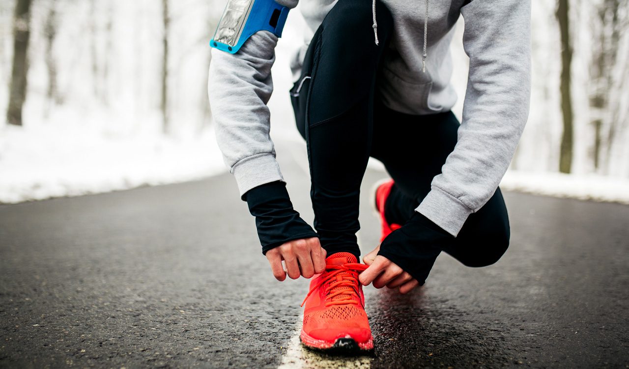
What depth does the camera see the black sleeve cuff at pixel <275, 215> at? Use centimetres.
The camera is separated from the black sleeve cuff at pixel <275, 215> by 75.8 centimetres.
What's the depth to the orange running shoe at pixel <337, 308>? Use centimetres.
The orange running shoe at pixel <337, 308> has a depth from the camera of 78.5 centimetres.
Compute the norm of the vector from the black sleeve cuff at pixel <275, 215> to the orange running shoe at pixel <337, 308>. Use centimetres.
The black sleeve cuff at pixel <275, 215> and the orange running shoe at pixel <337, 308> are 17.1 centimetres apart.
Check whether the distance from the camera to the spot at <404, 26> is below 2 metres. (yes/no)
yes
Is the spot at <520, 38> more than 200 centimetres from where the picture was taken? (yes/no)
no
